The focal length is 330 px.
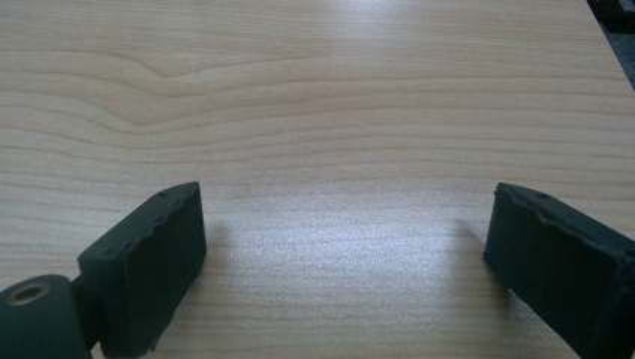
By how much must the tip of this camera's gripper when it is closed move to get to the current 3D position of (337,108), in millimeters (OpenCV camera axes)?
(0, -35, 20)

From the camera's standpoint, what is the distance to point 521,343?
0.298ft

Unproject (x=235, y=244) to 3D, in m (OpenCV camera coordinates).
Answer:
(-0.026, 0.021, 0.106)

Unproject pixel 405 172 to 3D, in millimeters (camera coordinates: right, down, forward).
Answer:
(32, -2, 118)

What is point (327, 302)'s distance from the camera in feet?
0.32

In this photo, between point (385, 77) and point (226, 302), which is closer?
point (226, 302)

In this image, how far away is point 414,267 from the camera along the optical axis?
0.10 meters

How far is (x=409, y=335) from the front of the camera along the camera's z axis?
0.09m

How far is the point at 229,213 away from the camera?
111mm

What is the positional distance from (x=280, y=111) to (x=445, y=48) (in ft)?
0.27

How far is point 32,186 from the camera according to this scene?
11.5cm

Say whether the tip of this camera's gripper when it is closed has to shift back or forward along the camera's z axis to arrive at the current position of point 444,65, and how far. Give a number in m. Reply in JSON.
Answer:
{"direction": "forward", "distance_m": 0.031}

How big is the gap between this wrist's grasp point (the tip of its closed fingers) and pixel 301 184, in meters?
0.01

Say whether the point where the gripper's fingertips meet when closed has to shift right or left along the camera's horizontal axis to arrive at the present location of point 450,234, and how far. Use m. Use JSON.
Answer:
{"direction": "right", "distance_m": 0.035}

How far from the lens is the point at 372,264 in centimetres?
10.3

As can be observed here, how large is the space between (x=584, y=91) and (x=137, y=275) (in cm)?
17.3

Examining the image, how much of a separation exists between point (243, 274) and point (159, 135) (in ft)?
0.21

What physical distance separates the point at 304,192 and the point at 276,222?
15mm

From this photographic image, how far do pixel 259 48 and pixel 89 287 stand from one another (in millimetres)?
122

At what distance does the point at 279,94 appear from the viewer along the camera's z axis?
136 mm

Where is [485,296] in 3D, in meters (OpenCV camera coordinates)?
(0.051, 0.035, 0.097)

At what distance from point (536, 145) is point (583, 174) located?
0.058ft

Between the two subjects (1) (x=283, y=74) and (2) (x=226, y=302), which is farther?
(1) (x=283, y=74)

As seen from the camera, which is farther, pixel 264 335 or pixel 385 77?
pixel 385 77

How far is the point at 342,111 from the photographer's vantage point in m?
0.13
